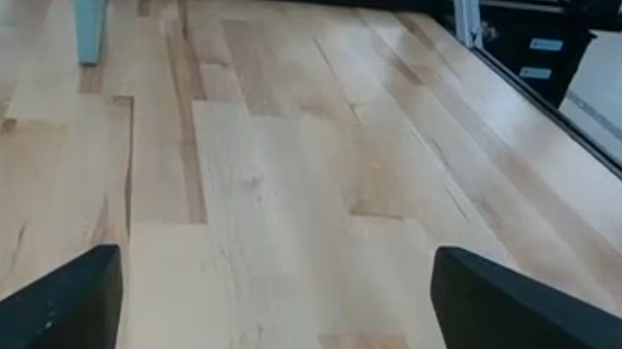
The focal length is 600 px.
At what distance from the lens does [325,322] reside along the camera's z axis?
0.28 meters

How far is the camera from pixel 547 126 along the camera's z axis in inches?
19.83

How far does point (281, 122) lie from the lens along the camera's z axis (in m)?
0.41

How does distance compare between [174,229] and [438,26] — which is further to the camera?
[438,26]

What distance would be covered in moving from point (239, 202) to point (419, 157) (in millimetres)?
138

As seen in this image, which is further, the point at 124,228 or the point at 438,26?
the point at 438,26

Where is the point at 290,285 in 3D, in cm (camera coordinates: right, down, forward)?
(-1.1, 5.4, 29.3)

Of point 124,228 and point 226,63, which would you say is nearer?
point 124,228

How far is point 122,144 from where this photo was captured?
0.34m

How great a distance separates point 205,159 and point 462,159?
0.579 feet

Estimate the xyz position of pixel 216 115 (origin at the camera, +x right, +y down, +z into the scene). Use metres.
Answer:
(-0.064, -0.039, 0.394)

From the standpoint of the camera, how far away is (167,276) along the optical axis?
277mm

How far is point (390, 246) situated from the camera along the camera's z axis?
0.33m

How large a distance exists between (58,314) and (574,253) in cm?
34.8

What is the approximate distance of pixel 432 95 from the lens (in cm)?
49.3

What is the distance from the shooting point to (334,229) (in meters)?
0.33

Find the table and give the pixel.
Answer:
[240, 198]

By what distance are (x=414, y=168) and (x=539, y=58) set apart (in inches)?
21.83
